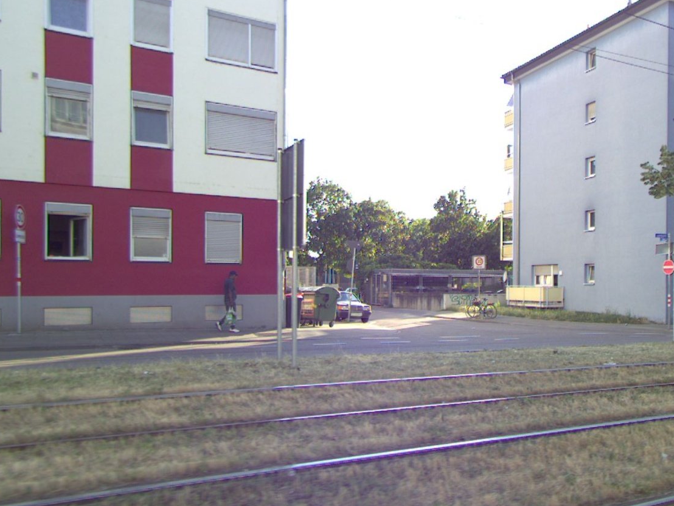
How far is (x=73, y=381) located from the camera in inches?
282

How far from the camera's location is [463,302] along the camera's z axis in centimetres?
3434

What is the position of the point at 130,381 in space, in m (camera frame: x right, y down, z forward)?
(-2.38, 1.44, 7.17)

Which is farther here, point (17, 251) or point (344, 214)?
point (344, 214)

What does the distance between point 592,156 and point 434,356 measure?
2525cm

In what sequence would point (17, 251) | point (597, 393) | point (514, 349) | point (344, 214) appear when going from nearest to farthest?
point (597, 393) → point (514, 349) → point (17, 251) → point (344, 214)

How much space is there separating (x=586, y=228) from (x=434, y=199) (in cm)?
3094

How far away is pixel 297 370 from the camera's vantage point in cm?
799

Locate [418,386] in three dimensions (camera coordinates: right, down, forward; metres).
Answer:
(0.99, 1.55, 7.12)

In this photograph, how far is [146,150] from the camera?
59.7 feet

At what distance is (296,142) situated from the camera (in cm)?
943

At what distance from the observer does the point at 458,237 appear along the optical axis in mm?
59116

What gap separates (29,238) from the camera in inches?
665

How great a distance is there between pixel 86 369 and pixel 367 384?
13.2 ft

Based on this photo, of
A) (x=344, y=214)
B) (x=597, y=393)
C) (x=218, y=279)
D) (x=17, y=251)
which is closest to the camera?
(x=597, y=393)

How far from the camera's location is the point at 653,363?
9.16 meters

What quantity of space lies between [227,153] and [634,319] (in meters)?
18.9

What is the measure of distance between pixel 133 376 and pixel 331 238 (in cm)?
4753

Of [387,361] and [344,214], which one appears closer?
[387,361]

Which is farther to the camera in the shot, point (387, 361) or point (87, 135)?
point (87, 135)

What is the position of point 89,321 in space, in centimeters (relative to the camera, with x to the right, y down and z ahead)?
(-685, 187, 1744)

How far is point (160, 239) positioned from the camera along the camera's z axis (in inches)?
727

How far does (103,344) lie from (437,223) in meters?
50.6
